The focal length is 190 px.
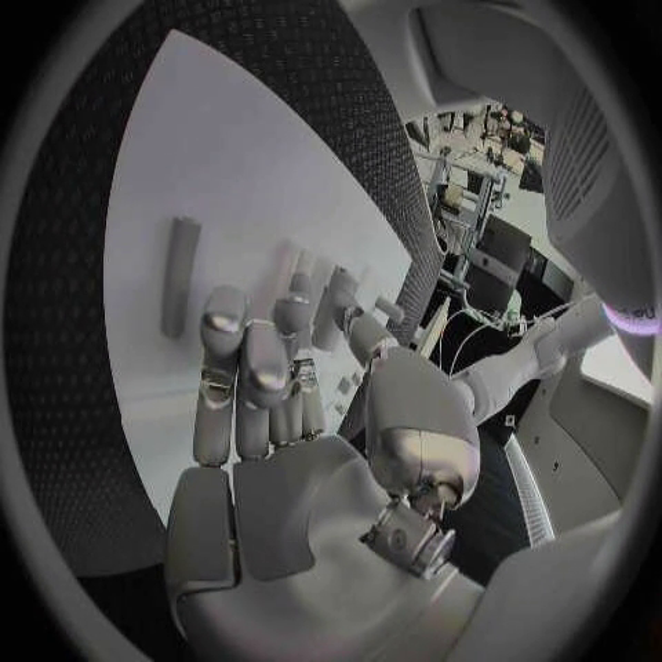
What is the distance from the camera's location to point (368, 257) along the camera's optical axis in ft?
0.685

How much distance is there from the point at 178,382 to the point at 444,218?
1446mm

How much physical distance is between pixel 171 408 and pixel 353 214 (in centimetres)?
20.5

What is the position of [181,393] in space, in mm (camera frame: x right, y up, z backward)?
(-107, -38, -107)

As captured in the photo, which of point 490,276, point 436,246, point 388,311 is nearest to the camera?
point 388,311

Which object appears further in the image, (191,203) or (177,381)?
(177,381)

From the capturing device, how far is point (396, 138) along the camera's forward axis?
6.30 inches

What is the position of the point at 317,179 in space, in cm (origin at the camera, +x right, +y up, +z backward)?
(-0.7, 8.9, -12.1)

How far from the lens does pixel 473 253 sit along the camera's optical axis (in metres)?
0.904

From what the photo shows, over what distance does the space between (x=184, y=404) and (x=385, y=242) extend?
0.256 m

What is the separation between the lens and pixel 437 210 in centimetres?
100.2

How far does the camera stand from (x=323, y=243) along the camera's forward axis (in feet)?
0.496

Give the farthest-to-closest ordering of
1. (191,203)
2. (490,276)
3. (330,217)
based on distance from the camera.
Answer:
(490,276)
(330,217)
(191,203)

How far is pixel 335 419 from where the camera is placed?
0.378 m

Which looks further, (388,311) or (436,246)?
(436,246)

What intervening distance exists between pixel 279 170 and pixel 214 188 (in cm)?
4.2

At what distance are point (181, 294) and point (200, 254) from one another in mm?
23

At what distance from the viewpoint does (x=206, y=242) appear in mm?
87

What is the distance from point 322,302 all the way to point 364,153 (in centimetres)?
12.2

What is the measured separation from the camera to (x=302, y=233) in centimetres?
13.3

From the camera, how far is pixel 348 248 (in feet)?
0.580

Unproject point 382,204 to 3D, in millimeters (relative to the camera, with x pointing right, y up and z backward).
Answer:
(66, 118, -194)

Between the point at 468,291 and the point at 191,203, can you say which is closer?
the point at 191,203
